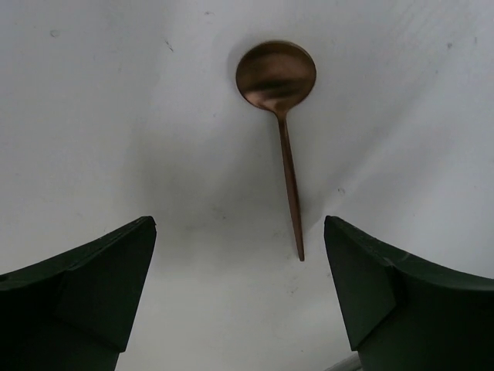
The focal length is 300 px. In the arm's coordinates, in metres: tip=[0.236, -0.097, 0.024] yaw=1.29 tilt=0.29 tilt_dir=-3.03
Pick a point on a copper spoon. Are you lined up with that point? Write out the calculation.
Copper spoon: at (275, 73)
Going straight down, the gripper lands at: (240, 207)
Error right in the picture ≈ 0.016 m
Error up in the picture ≈ 0.070 m
Picture right, in the arm's axes = (cos(yaw), sin(yaw)) = (cos(1.29), sin(1.29)) = (0.277, 0.961)
Picture up, in the arm's axes = (-sin(yaw), cos(yaw)) = (-0.961, 0.277)
Move = error right · picture right + error up · picture up = 0.016 · (0.277, 0.961) + 0.070 · (-0.961, 0.277) = (-0.063, 0.035) m
New position = tip + move = (0.236, -0.097) + (-0.063, 0.035) = (0.173, -0.062) m
Length of the move = √((-0.063)² + 0.035²) = 0.072 m
Lined up (within 0.02 m)? 0.072 ≥ 0.02, so no
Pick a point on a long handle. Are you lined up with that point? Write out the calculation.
Long handle: at (290, 179)
Going straight down, the gripper lands at: (240, 207)
Error right in the picture ≈ 0.025 m
Error up in the picture ≈ 0.021 m
Picture right, in the arm's axes = (cos(yaw), sin(yaw)) = (cos(1.29), sin(1.29)) = (0.277, 0.961)
Picture up, in the arm's axes = (-sin(yaw), cos(yaw)) = (-0.961, 0.277)
Move = error right · picture right + error up · picture up = 0.025 · (0.277, 0.961) + 0.021 · (-0.961, 0.277) = (-0.013, 0.030) m
New position = tip + move = (0.236, -0.097) + (-0.013, 0.030) = (0.223, -0.067) m
Length of the move = √((-0.013)² + 0.030²) = 0.033 m
Lined up (within 0.02 m)? 0.033 ≥ 0.02, so no
